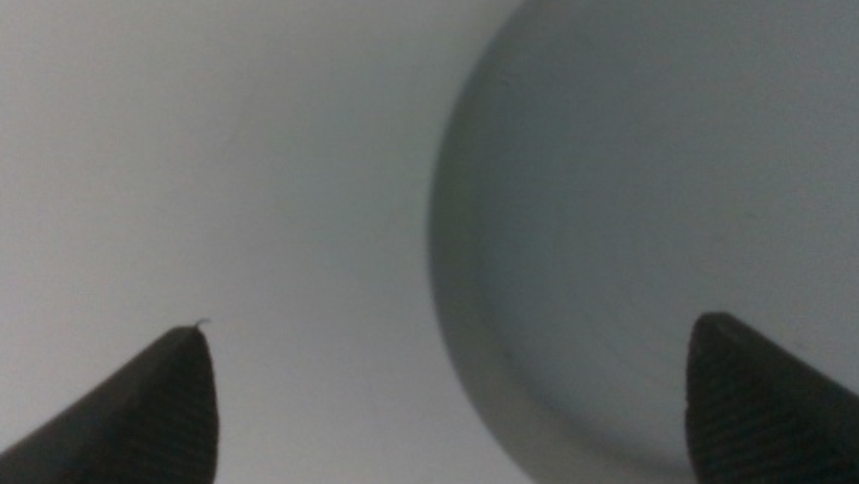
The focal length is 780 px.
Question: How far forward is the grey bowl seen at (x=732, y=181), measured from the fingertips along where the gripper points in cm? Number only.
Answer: 11.6

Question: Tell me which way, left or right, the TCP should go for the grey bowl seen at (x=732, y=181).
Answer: right

